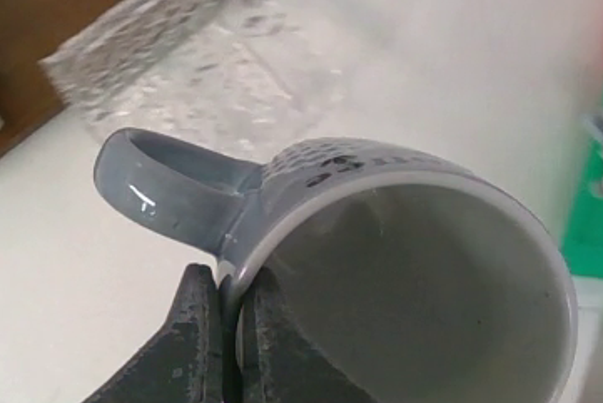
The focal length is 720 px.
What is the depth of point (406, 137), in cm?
40.8
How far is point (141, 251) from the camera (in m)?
0.39
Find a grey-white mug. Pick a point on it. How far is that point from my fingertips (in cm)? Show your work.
Where the fingertips would meet: at (235, 279), depth: about 14.9 cm
Grey-white mug: at (416, 263), depth: about 17.2 cm
Ahead = object depth - fingertip depth = 17.2 - 14.9 = 2.3 cm
Right of the fingertips: about 4.3 cm
Down from the fingertips: about -0.1 cm
Total distance = sqrt(ahead^2 + right^2 + down^2) = sqrt(2.3^2 + 4.3^2 + (-0.1)^2) = 4.9 cm
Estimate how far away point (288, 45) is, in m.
0.42
